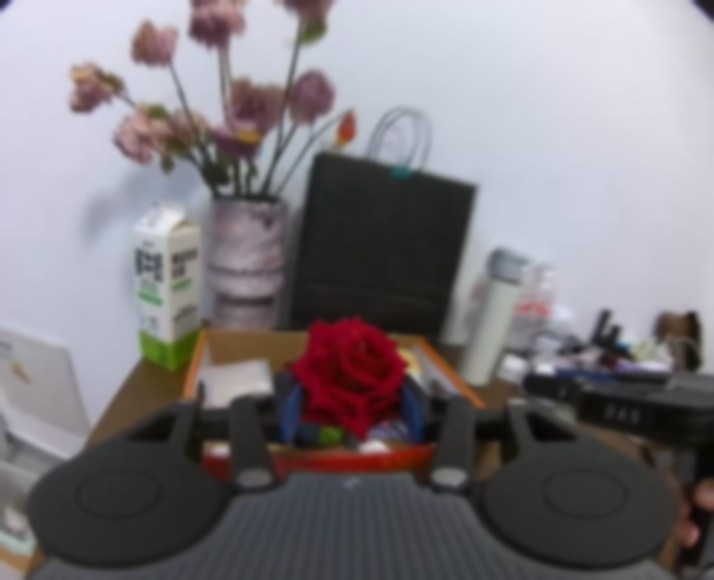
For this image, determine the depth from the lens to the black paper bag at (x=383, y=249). Around 0.493 m.
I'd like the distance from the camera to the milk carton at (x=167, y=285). Roughly 0.372 m.
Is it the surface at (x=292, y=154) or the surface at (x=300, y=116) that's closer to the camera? The nearer one is the surface at (x=300, y=116).
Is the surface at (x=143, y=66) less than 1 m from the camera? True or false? true
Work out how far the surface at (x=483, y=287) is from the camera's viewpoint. 0.506 m, roughly.
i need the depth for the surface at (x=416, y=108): 0.513 m, roughly.
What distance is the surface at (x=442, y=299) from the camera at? About 0.523 m.
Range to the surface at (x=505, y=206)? I'd say 0.598 m.
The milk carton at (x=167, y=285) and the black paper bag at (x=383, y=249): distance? Just about 0.309 m.
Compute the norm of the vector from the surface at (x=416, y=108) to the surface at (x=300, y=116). ~0.263 m
